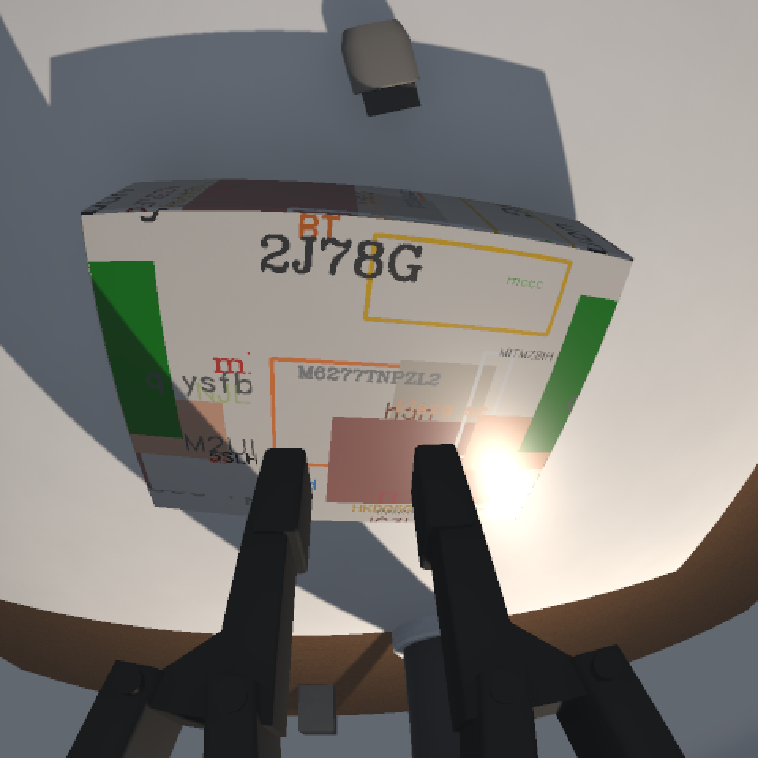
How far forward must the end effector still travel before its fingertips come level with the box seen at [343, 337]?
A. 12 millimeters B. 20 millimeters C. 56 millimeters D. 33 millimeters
C
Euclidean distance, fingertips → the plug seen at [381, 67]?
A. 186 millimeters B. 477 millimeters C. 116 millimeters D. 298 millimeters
C
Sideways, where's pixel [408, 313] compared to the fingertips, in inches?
Right 0.6 inches
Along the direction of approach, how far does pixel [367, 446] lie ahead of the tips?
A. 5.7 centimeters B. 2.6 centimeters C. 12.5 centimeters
A
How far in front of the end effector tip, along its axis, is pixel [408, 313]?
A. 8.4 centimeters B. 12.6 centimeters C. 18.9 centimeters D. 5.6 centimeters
D
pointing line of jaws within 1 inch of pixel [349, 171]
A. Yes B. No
B
